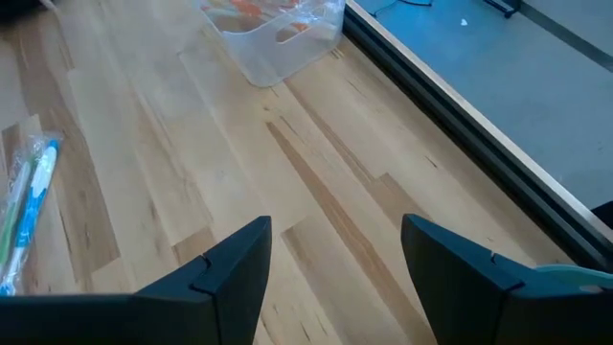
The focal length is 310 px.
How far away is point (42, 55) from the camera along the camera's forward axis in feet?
1.37

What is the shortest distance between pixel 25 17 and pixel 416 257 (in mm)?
642

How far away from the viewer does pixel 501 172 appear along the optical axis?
26.8 centimetres

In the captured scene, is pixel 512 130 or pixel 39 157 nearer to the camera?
pixel 39 157

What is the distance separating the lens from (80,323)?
0.04 m

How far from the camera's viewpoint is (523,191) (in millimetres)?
257

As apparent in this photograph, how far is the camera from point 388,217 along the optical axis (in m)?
0.27

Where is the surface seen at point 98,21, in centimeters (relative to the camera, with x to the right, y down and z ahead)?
(-30.7, -21.6, 43.7)

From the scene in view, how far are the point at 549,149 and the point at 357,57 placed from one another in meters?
1.19

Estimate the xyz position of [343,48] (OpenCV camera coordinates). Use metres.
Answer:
(0.036, -0.146, 0.363)

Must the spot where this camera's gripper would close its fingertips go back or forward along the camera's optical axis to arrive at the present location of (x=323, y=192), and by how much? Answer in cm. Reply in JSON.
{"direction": "forward", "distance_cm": 17.8}

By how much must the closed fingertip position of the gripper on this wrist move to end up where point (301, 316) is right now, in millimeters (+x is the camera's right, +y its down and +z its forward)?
(-19, 95, 134)

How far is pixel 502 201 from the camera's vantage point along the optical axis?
26.4 cm

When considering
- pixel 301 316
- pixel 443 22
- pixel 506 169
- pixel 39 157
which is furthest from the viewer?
pixel 443 22

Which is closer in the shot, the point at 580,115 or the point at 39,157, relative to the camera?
the point at 39,157

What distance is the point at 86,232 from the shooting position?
294 millimetres

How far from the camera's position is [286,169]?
30.2 centimetres

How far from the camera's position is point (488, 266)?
2.62 inches

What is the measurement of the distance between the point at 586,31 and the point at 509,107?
58.8cm

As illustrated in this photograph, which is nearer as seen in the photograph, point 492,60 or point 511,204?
point 511,204

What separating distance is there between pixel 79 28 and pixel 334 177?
1.427 feet

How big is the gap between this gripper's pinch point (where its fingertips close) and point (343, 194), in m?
0.18

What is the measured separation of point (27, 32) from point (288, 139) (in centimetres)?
44.1

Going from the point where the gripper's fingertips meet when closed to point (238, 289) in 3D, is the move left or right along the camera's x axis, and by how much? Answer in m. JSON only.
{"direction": "left", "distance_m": 0.028}

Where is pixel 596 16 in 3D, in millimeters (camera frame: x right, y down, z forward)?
(1319, -724, 1429)

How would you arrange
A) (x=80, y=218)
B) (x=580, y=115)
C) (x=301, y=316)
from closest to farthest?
(x=301, y=316), (x=80, y=218), (x=580, y=115)

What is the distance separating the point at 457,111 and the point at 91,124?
39.8cm
